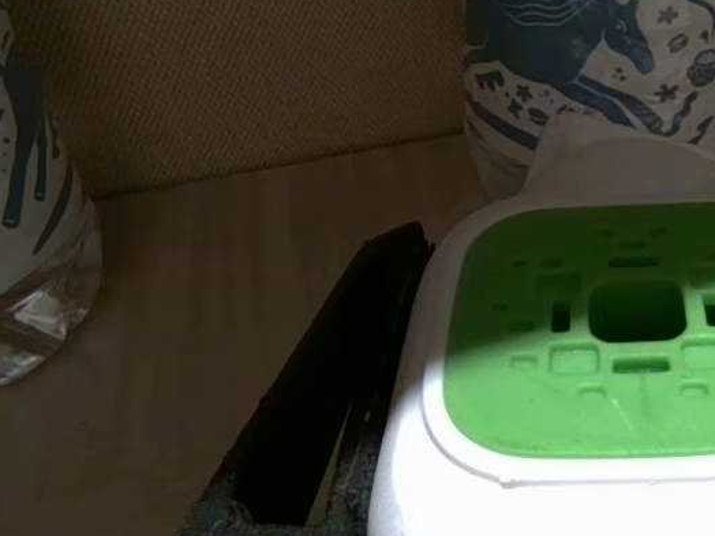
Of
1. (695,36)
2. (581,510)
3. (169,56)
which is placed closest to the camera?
(581,510)

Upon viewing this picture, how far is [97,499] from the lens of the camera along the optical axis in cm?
17.4

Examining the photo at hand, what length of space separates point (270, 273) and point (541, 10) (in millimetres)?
90

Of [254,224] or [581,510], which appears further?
[254,224]

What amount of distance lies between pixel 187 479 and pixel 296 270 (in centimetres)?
6.2

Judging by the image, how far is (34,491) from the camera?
0.583 feet

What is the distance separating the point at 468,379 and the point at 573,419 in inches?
0.40

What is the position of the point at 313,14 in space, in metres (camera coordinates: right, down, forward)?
(-0.010, -0.063, 0.227)

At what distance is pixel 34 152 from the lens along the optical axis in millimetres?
188

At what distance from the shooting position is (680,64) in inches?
6.59

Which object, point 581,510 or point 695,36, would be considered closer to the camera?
point 581,510

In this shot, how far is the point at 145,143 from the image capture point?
0.239 metres

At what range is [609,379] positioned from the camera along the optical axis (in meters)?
0.072

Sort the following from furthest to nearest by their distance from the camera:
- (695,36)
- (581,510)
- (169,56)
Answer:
(169,56) > (695,36) > (581,510)

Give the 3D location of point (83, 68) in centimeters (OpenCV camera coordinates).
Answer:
(-6.2, -4.6, 22.5)

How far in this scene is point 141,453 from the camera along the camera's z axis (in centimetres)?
18.1

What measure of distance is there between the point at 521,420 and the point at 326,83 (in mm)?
180

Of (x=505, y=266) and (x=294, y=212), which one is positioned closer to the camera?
(x=505, y=266)

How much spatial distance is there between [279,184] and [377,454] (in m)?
0.168

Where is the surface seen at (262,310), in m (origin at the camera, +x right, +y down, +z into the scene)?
(-0.020, 0.010, 0.209)

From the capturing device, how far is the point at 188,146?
0.792ft

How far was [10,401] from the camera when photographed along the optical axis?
0.651 ft

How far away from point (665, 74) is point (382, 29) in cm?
8.7
